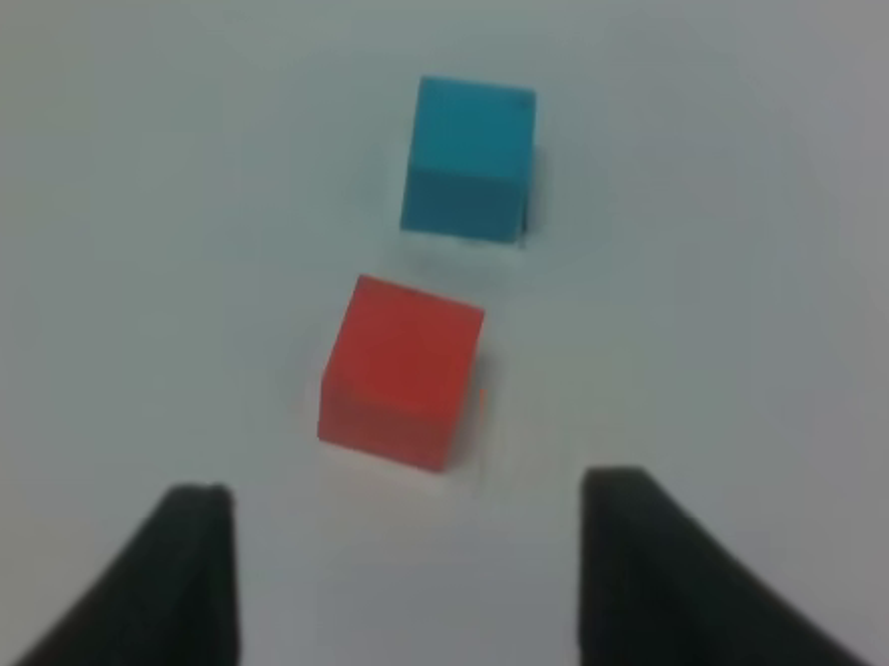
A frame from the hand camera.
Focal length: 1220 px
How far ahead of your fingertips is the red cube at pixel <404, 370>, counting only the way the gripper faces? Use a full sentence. In the gripper's forward direction, the gap from the tips to the red cube at pixel <404, 370> measures 21.4 cm.
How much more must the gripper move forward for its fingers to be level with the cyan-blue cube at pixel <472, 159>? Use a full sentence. Counting only the direction the gripper points, the cyan-blue cube at pixel <472, 159> is ahead of the jaw tips by 27.9 cm.
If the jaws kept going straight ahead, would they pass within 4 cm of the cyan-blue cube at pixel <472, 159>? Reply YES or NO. NO.
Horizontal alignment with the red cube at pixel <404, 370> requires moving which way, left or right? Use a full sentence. The red cube at pixel <404, 370> is positioned to the gripper's right.
